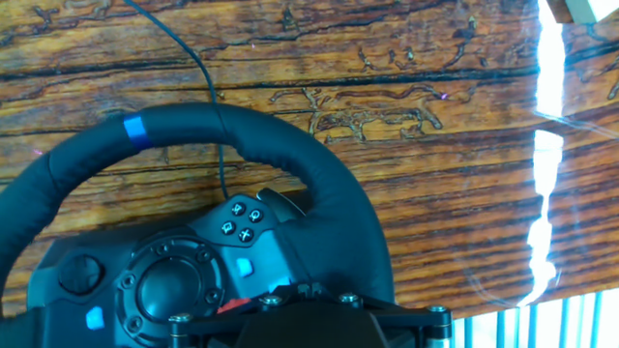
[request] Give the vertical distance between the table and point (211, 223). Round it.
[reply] Relative to the table, the height of point (211, 223) is 13cm.
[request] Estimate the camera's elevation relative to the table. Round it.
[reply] The lens's height over the table is 42cm.
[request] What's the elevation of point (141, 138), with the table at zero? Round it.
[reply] Relative to the table, the height of point (141, 138) is 9cm.
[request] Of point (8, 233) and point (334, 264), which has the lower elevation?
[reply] Of point (8, 233) and point (334, 264), point (8, 233) is lower.
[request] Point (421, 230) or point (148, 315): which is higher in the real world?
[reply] Of point (421, 230) and point (148, 315), point (148, 315) is higher.
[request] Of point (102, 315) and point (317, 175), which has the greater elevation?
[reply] Of point (102, 315) and point (317, 175), point (102, 315) is higher.
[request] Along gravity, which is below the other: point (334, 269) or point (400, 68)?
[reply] Of point (334, 269) and point (400, 68), point (400, 68) is lower.
